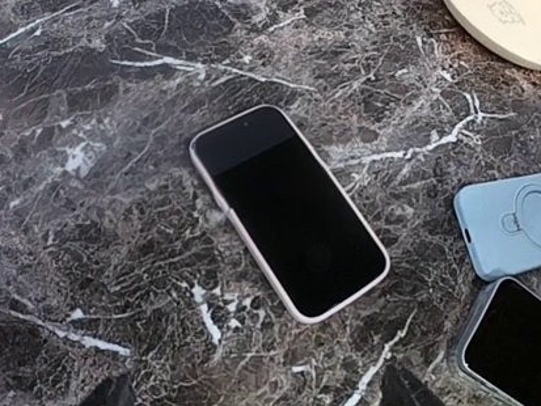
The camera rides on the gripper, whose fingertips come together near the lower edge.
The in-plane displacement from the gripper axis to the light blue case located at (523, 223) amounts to 207 millimetres right and 79 millimetres down.
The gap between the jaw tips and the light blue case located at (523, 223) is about 293 millimetres.
